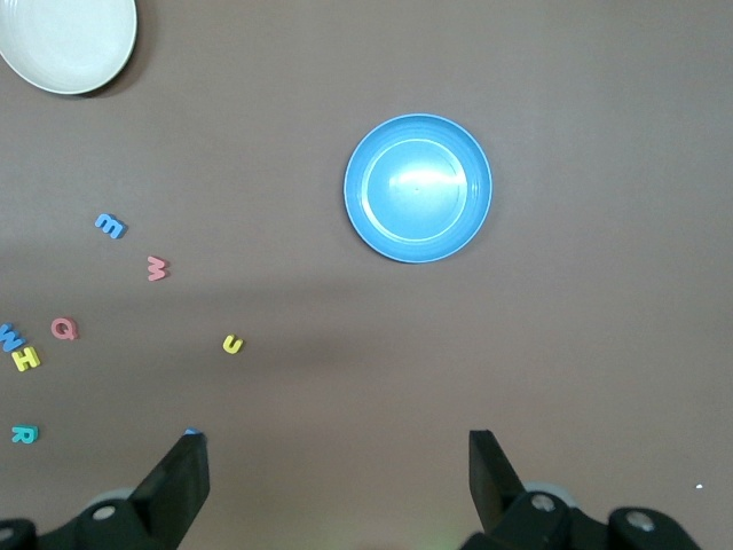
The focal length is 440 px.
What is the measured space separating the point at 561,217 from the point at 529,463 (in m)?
0.369

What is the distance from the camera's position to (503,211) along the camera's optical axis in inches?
24.16

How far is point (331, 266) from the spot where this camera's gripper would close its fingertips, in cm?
47.8

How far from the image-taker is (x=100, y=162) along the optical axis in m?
0.624

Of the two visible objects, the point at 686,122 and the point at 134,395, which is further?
the point at 134,395

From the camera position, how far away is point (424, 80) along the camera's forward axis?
594mm

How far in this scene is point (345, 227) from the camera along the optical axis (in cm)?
62.5

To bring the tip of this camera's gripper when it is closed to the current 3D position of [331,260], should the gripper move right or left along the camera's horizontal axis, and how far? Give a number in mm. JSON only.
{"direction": "left", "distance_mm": 42}

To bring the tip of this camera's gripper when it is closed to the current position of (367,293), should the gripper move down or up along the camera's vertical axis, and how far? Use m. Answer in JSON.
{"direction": "up", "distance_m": 0.035}

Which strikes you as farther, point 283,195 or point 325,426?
point 325,426

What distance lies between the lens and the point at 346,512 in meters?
0.687

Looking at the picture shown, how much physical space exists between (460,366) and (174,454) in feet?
1.819

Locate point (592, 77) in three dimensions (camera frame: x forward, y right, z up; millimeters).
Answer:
(586, 298, 266)

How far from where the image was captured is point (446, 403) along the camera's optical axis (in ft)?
2.152

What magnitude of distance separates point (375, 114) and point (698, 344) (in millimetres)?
564

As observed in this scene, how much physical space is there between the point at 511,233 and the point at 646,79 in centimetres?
26.6

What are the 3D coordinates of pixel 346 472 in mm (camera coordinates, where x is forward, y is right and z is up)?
(677, -35, -300)

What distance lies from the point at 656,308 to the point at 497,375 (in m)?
0.243

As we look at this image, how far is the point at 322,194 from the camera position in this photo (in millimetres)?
620

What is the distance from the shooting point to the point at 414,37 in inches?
23.11

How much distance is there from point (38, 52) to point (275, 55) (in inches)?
12.70

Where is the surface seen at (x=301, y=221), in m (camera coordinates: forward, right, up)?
(0.626, -0.095, 0.078)

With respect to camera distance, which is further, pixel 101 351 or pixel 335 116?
pixel 101 351

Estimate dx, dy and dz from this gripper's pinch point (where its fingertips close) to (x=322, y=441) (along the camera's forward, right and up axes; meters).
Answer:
(0.508, -0.060, -0.190)

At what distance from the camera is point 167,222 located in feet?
2.077
